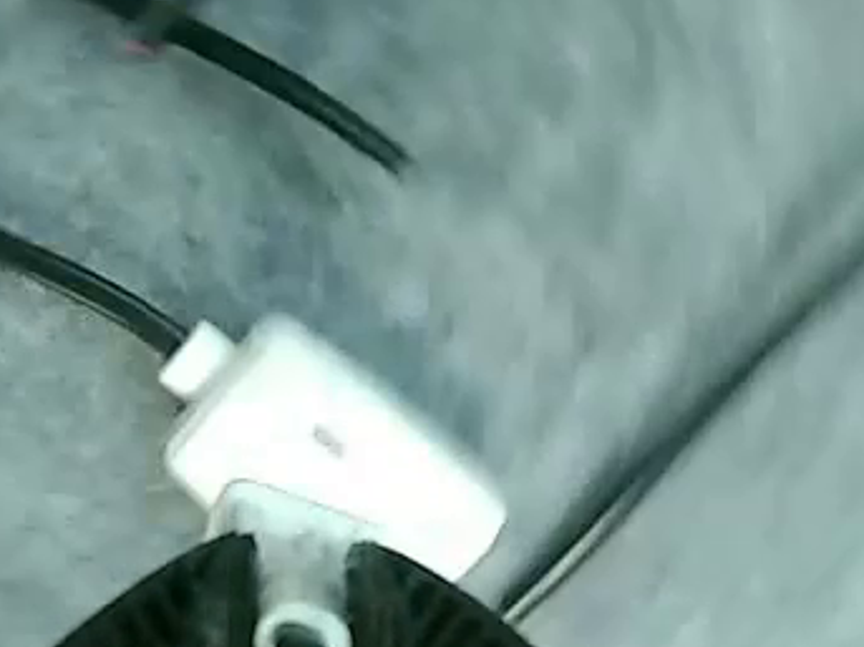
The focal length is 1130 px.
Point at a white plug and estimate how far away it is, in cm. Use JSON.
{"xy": [283, 414], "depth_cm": 17.0}
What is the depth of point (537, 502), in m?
0.196
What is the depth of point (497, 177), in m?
0.181
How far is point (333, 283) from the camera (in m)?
0.184
